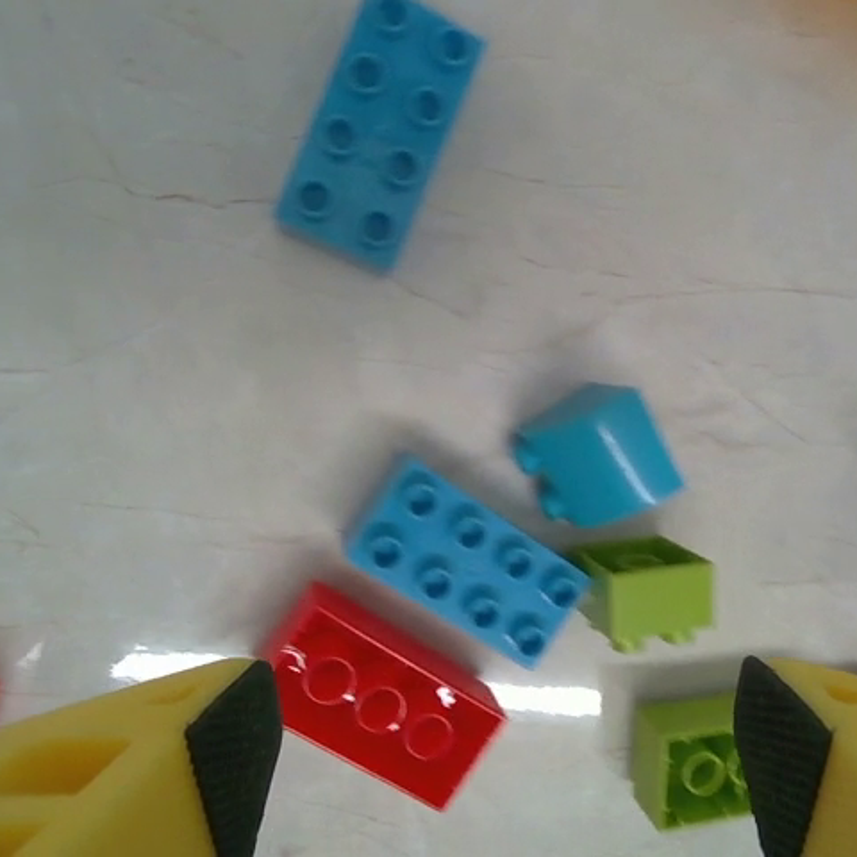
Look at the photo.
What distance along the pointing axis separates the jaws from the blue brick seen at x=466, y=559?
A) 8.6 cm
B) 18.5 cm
A) 8.6 cm
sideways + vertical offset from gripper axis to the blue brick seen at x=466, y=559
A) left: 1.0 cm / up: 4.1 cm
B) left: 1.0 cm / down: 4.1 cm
B) left: 1.0 cm / down: 4.1 cm
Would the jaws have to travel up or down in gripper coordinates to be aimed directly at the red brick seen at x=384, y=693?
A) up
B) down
B) down
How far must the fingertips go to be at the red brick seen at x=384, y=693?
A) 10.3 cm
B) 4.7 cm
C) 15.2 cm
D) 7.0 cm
A) 10.3 cm
